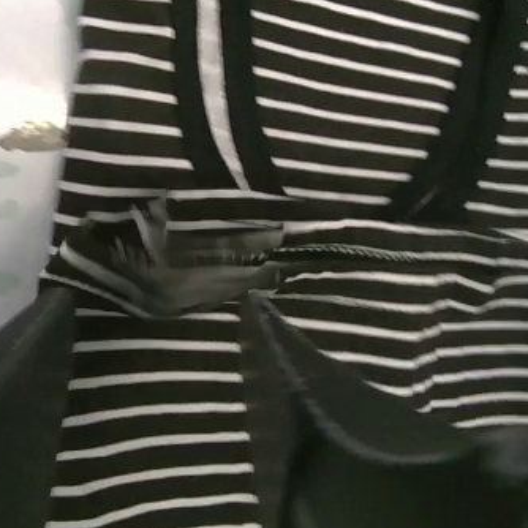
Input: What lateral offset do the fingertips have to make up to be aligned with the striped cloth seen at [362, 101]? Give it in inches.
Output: Around 2.8 inches to the right.
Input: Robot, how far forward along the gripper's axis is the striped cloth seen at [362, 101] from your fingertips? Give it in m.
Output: Close to 0.094 meters.
